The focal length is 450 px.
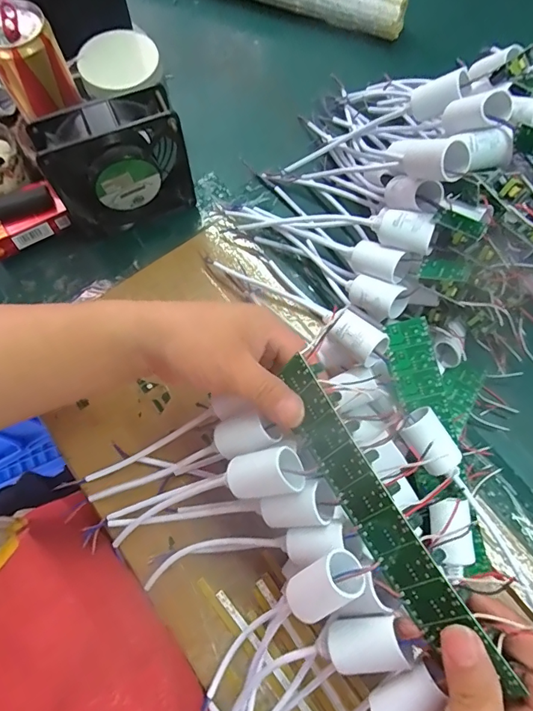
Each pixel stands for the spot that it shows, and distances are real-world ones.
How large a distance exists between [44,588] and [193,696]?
0.139 meters

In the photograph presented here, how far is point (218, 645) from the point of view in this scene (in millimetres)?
345

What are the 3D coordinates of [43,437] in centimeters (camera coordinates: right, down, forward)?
(-41.7, 15.2, 84.2)

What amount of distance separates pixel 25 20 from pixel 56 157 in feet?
0.383

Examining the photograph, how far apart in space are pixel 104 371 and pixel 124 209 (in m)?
0.194

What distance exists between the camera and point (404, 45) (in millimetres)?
596

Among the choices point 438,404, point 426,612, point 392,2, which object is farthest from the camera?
point 392,2

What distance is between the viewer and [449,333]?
377 mm

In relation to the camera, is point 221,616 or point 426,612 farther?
point 221,616

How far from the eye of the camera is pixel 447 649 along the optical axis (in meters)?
0.224

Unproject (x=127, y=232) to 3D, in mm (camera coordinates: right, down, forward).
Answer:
(-143, -127, 466)

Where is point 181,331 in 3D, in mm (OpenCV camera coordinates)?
(-53, -15, 284)

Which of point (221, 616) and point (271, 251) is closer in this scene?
point (221, 616)

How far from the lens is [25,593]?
10.21 inches

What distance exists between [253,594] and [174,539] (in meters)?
0.077

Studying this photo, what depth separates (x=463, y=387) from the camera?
1.297 feet

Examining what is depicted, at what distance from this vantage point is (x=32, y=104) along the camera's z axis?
16.43 inches

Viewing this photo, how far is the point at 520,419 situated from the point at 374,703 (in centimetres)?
25.8

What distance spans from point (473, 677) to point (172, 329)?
24.2 cm

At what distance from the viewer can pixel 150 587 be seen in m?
0.353

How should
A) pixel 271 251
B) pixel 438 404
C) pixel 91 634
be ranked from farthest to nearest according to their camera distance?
pixel 271 251
pixel 438 404
pixel 91 634

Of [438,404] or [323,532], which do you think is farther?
[438,404]

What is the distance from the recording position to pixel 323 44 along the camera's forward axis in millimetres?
586
